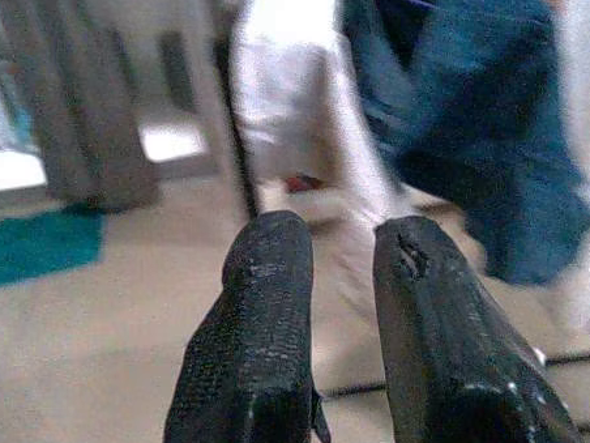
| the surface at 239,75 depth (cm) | 45.4 |
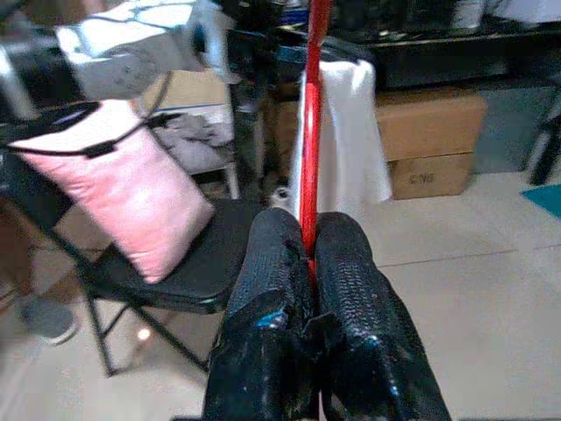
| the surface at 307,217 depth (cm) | 7.7 |
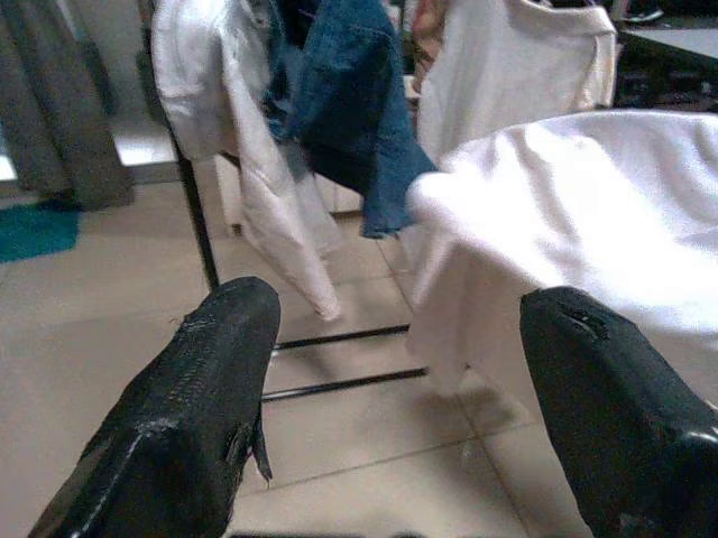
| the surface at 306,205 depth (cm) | 73.9 |
